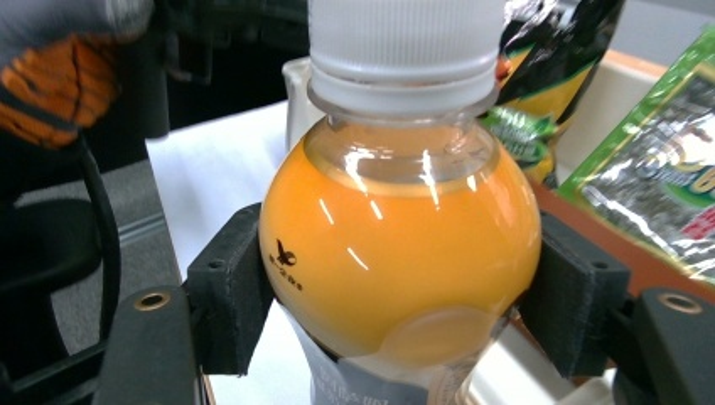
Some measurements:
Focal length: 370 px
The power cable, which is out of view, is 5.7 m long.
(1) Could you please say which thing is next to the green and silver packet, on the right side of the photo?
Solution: A black and yellow packet is next to it, a little further to the left.
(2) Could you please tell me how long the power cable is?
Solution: It is 5.7 m long.
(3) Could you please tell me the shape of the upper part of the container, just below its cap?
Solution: It is rounded, almost like a ball.
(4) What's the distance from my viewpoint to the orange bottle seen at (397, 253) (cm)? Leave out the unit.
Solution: 6.1
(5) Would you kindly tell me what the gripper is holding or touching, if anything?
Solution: The gripper is holding a bottle of orange liquid with a white cap between its black jaws.
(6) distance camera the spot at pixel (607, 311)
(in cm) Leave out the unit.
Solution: 7.0
